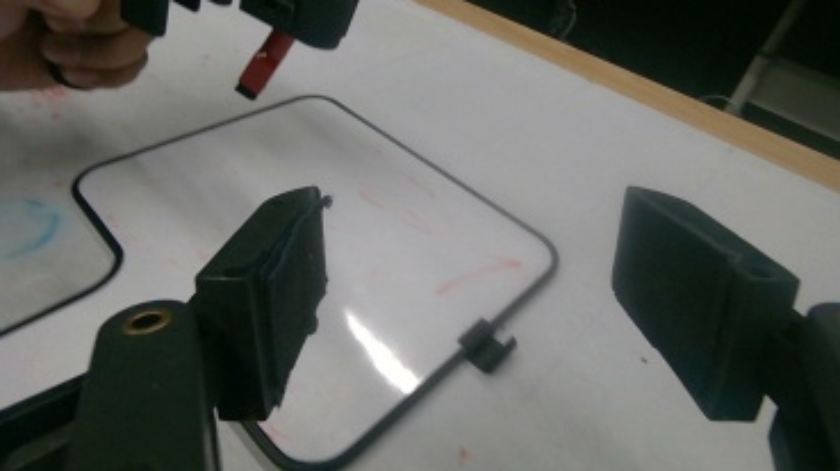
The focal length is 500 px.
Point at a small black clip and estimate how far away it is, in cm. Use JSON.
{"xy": [483, 346], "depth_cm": 20.2}
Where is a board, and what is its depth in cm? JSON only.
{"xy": [394, 240], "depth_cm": 24.2}
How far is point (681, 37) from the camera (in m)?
1.602
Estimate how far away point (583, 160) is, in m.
0.324
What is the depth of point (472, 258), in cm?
23.9
